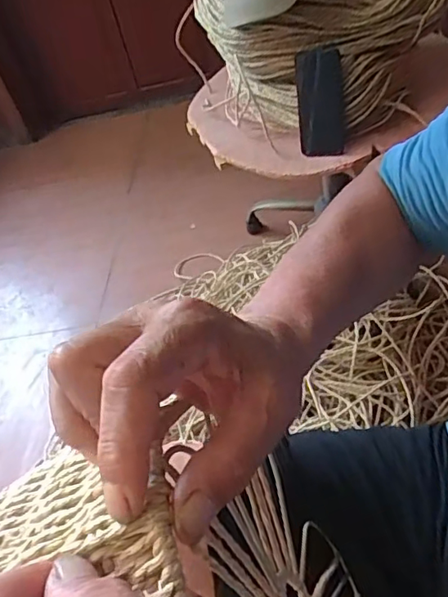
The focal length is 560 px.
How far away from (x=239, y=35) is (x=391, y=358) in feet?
1.95

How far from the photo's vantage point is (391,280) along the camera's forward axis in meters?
0.42

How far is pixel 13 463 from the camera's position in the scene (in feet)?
3.77

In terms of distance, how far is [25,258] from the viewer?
1.65m

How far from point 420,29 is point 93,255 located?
1054 millimetres

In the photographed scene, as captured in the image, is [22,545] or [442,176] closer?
[22,545]

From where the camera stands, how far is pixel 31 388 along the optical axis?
4.145ft

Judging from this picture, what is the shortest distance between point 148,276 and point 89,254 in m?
0.21

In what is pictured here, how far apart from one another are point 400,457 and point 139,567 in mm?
357

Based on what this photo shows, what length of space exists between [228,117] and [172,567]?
3.273 feet

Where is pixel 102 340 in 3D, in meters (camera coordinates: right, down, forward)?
(-0.050, 0.018, 0.234)

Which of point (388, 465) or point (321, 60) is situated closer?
point (388, 465)

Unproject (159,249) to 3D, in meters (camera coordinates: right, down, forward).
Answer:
(-0.190, -0.144, 1.657)

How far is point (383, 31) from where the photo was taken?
3.025 ft

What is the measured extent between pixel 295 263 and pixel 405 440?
244 mm

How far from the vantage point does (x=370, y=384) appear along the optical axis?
2.998 ft

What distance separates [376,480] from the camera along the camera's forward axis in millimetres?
486

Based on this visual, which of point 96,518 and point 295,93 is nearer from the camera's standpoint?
point 96,518

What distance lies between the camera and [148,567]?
20.3 cm

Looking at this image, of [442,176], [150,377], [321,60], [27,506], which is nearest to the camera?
[150,377]

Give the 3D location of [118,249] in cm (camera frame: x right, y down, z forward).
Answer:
(-30.7, -14.2, 166.1)

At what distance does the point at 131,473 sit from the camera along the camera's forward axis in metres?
0.20

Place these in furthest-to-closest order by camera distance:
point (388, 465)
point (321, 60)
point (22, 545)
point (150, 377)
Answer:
1. point (321, 60)
2. point (388, 465)
3. point (22, 545)
4. point (150, 377)
